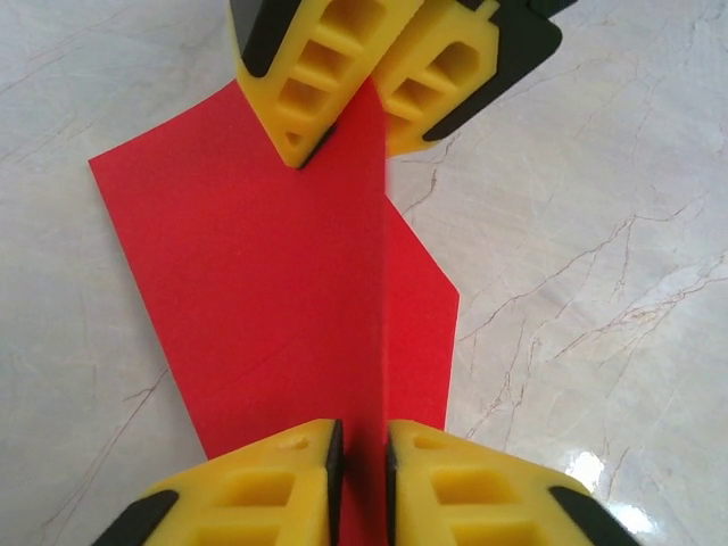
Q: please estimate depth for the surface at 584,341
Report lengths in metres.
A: 0.16
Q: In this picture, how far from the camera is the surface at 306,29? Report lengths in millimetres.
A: 83
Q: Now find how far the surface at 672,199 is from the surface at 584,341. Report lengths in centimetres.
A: 10
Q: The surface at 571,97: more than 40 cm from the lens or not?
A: No.
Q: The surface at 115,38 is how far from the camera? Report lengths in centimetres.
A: 19
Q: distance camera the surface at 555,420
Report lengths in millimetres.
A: 140
